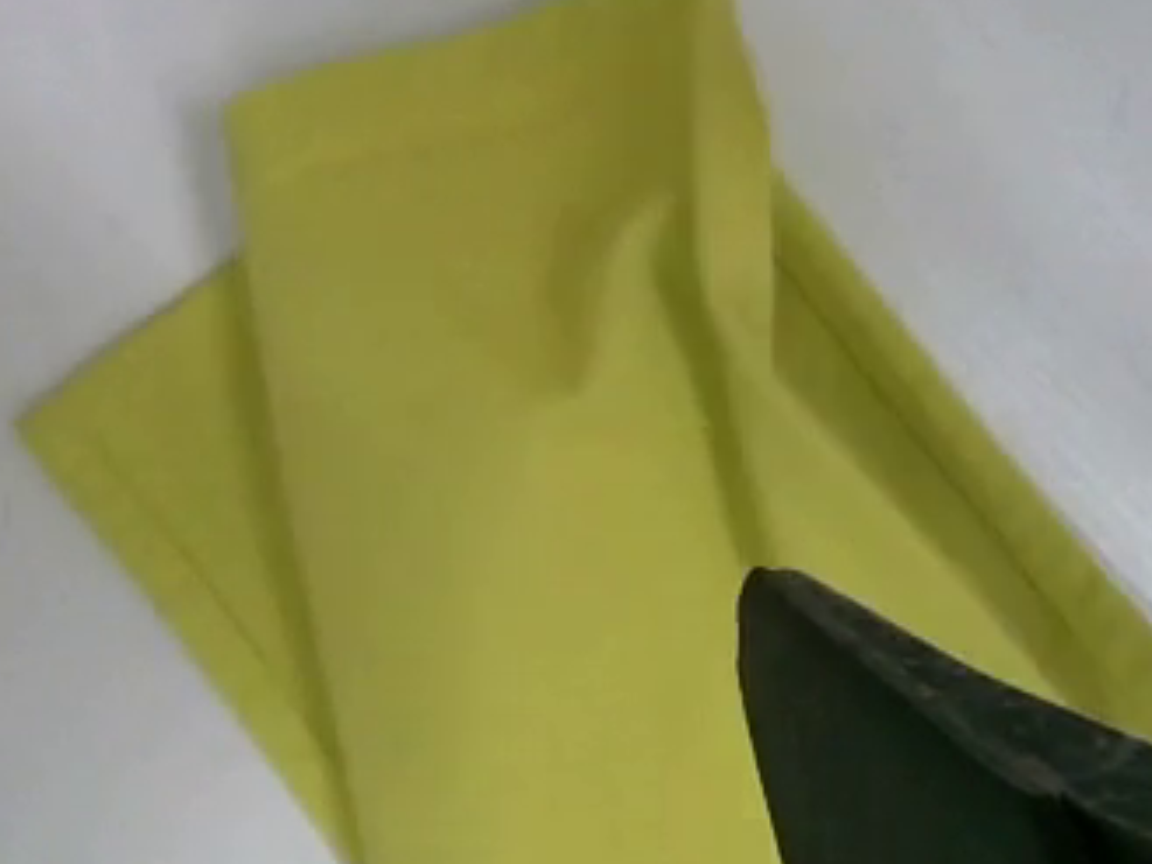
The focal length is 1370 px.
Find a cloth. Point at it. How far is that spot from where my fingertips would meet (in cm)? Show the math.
Where the fingertips would meet: at (334, 596), depth ~ 14.9 cm
Cloth: at (530, 372), depth ~ 32.9 cm
Ahead = object depth - fingertip depth = 32.9 - 14.9 = 18.0 cm
Right of the fingertips ~ 4.0 cm
Down from the fingertips ~ -3.4 cm
Distance = sqrt(ahead**2 + right**2 + down**2) = sqrt(18.0**2 + 4.0**2 + (-3.4)**2) = 18.7 cm
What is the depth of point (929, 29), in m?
0.322
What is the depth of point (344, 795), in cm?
33.5
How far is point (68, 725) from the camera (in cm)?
34.1
